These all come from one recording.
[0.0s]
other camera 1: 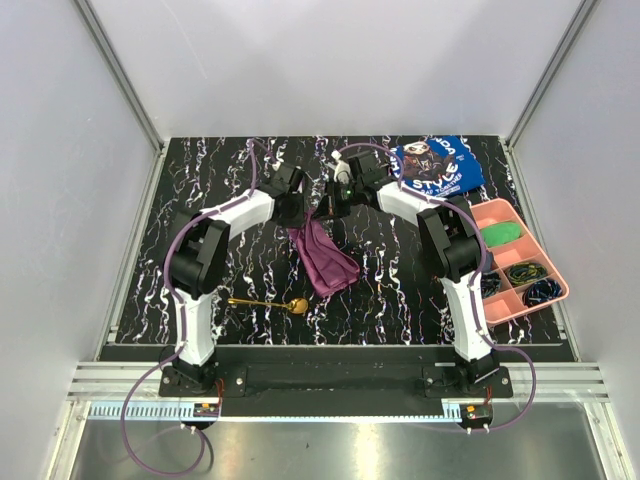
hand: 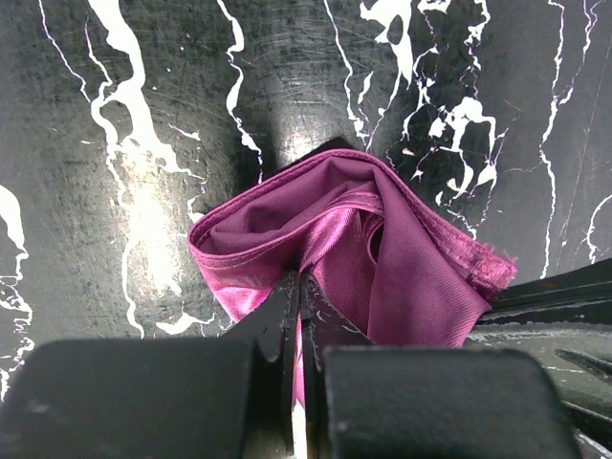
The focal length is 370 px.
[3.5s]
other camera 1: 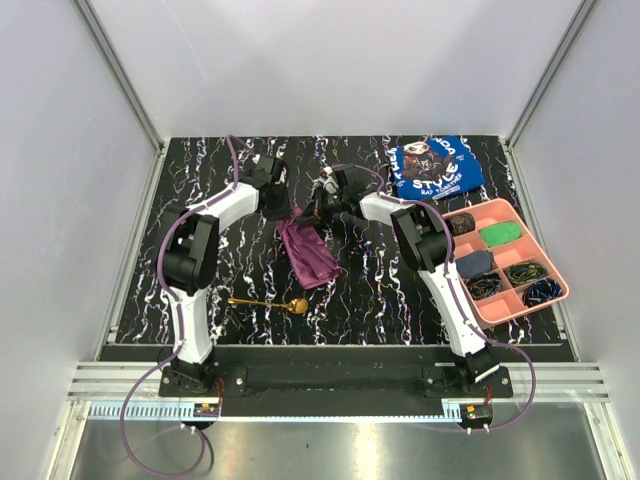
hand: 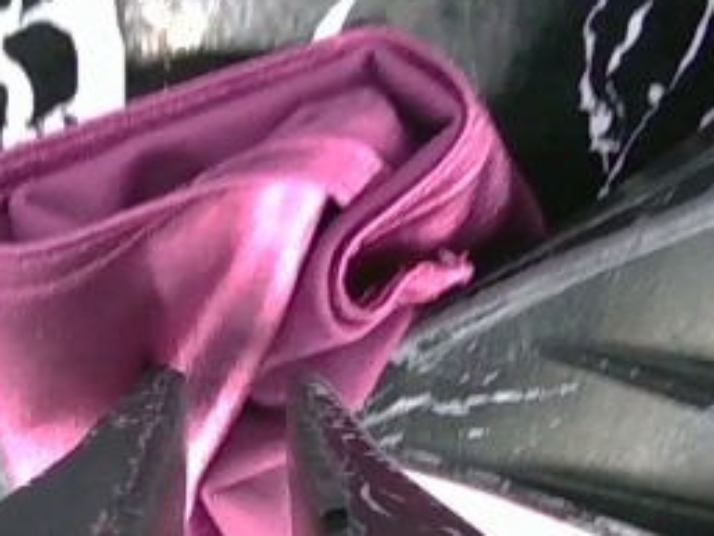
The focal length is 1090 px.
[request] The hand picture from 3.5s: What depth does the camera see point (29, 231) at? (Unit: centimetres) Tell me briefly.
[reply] Approximately 13.8 cm.
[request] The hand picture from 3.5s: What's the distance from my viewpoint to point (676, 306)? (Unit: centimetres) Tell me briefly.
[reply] I'd say 14.9 cm.
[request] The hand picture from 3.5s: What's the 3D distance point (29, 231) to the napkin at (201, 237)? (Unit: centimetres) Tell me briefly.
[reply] About 2.3 cm.
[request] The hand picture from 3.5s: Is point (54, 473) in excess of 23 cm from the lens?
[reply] No
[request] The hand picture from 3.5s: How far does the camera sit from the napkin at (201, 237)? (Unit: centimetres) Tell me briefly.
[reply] Somewhere near 13.7 cm.
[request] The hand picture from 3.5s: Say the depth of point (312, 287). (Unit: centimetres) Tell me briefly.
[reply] I'd estimate 14.5 cm.
